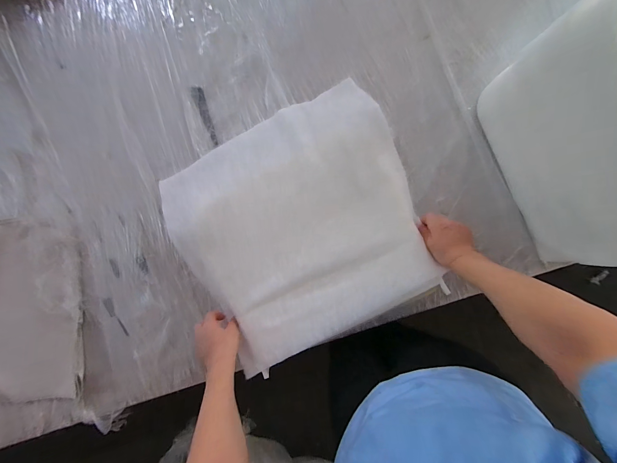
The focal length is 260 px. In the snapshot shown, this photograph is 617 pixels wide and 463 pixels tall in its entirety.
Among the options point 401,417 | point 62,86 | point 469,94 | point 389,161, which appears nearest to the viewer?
point 401,417

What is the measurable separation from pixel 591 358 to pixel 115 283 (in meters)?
0.912

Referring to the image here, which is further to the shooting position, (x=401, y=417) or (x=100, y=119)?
(x=100, y=119)

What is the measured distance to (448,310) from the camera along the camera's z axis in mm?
627

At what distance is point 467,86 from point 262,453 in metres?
1.479

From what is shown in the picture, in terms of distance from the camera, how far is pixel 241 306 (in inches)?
23.40

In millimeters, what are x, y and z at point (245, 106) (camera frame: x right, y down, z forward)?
(-158, -313, 661)

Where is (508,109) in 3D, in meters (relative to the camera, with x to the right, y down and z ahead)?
(0.411, -0.251, 0.543)

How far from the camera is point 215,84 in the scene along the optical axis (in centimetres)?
65.9

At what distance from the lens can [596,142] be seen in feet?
1.319

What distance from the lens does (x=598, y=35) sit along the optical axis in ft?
1.182

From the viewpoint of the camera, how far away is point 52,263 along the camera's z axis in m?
0.680

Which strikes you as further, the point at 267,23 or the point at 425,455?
the point at 267,23

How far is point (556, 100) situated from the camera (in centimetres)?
44.6

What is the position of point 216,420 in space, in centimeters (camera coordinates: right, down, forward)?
(-14.7, 30.2, 42.3)

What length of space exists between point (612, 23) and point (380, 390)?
24.86 inches

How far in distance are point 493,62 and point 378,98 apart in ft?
0.869

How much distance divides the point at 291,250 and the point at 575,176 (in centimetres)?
52.7

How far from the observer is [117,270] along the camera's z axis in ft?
2.263

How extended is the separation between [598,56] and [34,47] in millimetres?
1186

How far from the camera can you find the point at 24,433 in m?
0.722

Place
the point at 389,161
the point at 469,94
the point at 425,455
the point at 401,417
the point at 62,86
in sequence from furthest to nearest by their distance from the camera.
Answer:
the point at 62,86
the point at 469,94
the point at 389,161
the point at 401,417
the point at 425,455

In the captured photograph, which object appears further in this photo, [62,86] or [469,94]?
[62,86]
